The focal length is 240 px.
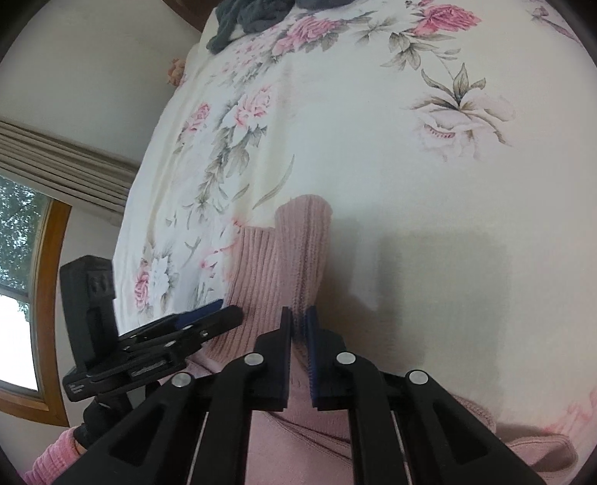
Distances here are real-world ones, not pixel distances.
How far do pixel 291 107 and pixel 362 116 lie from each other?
0.368ft

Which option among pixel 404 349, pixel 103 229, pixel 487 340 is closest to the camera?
pixel 487 340

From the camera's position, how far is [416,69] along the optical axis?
6.57 inches

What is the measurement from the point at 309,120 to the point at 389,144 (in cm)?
10.8

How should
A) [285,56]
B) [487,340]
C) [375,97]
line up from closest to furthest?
[487,340] → [375,97] → [285,56]

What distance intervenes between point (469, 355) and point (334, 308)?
0.105m

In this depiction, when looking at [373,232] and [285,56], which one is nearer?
[373,232]

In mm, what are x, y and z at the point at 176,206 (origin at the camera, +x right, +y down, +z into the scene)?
(-232, -71, 403)

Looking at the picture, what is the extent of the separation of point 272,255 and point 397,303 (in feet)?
0.390

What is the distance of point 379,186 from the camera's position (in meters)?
0.175

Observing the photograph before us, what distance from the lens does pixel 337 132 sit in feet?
0.703

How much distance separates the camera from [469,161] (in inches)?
5.06

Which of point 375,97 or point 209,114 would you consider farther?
point 209,114

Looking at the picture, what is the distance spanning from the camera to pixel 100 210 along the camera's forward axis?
0.887 metres

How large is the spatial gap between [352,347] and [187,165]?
1.440 feet

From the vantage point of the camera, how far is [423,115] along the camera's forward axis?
0.159m

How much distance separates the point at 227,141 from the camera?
1.127 ft

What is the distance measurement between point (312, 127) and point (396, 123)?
9.7 centimetres

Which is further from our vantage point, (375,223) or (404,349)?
(375,223)

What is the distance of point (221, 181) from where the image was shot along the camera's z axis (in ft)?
1.061

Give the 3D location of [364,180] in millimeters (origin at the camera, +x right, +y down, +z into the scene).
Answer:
(54, -52, 185)

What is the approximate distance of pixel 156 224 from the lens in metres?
0.455

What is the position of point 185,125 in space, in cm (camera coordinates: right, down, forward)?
(-28.7, -30.1, 49.5)
